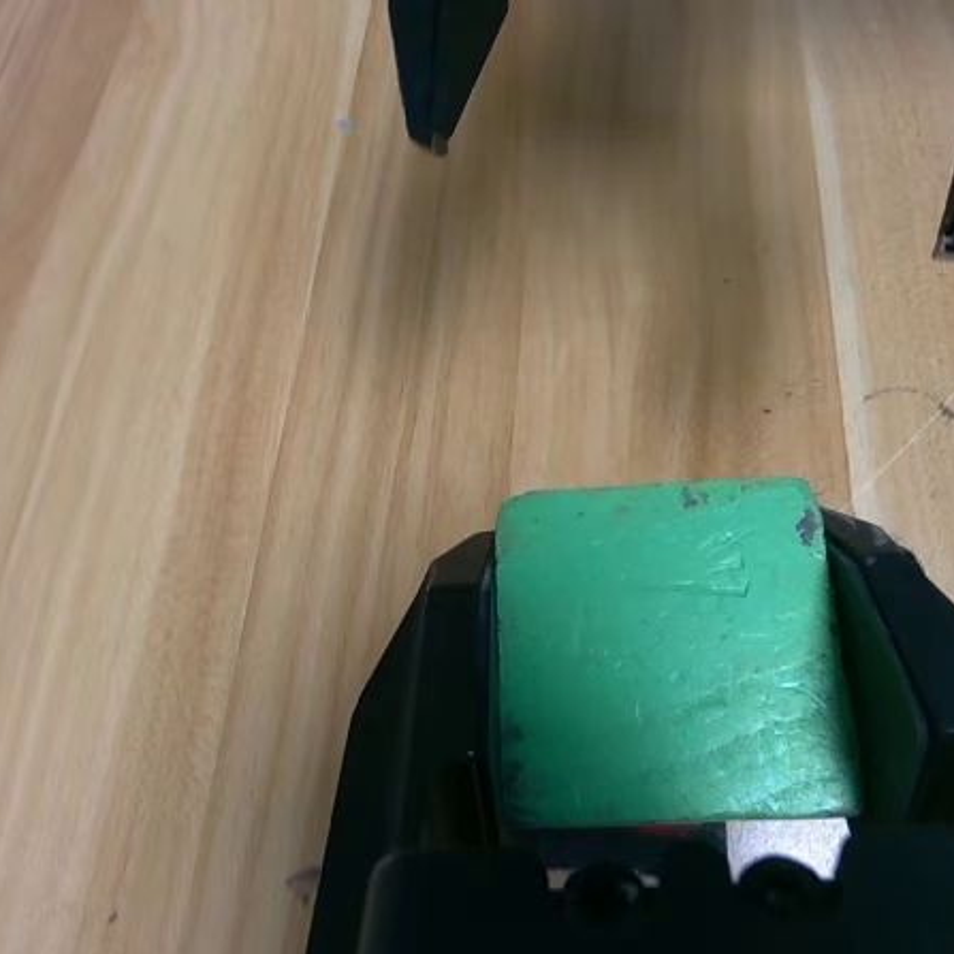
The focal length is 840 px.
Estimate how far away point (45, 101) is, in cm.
24.8
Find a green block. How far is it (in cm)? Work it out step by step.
Position in the image: (671, 684)
Endpoints: (665, 485), (678, 820)
Size in the image = sqrt((678 - 665)^2 + (820 - 485)^2) = 335 px
Physical size: about 4.5 cm
Distance = focal length * physical size / size in the image = 840 * 4.5 / 335 = 11.3 cm
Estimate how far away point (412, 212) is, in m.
0.230
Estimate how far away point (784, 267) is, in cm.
22.1
